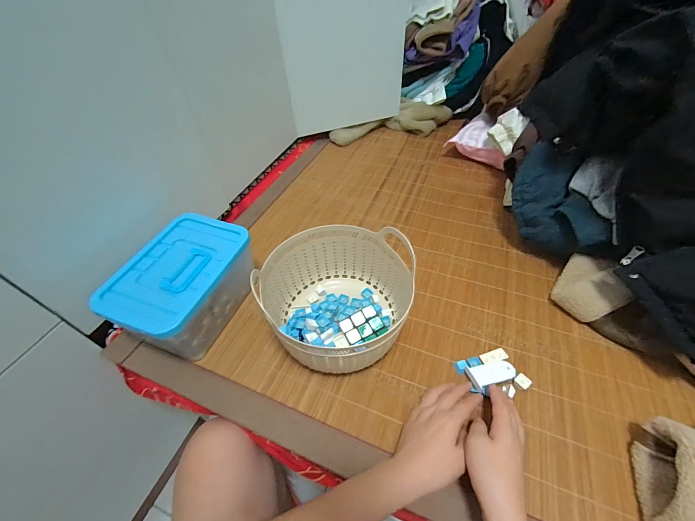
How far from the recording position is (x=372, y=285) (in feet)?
1.90

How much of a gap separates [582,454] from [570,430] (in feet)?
0.09

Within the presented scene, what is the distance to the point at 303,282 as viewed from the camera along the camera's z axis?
0.58 m

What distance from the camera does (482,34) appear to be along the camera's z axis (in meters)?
0.92

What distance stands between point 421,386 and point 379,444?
101mm

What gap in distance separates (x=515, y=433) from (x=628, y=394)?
217 mm

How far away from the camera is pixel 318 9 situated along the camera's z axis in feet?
2.72

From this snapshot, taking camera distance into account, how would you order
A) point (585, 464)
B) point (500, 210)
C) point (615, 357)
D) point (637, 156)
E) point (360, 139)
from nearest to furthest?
point (585, 464) → point (637, 156) → point (615, 357) → point (500, 210) → point (360, 139)

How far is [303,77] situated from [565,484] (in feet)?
3.48

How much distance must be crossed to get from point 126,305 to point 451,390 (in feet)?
1.64

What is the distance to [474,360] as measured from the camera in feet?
1.53

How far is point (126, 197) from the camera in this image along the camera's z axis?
598 mm

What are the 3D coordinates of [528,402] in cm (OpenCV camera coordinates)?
(26.0, 20.5, 42.7)

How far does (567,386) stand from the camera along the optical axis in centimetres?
43.8

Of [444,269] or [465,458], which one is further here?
[444,269]

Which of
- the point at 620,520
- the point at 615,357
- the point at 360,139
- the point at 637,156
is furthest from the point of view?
the point at 360,139

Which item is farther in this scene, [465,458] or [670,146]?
[670,146]

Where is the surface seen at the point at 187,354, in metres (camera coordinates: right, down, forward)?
(-0.264, 0.155, 0.490)

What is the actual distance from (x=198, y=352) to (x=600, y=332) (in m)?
0.67

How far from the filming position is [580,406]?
41.9 cm

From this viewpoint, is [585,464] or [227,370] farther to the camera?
[227,370]

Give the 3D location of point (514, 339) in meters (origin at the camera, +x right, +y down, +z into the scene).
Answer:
(0.279, 0.133, 0.496)

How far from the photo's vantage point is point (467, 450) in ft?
1.11
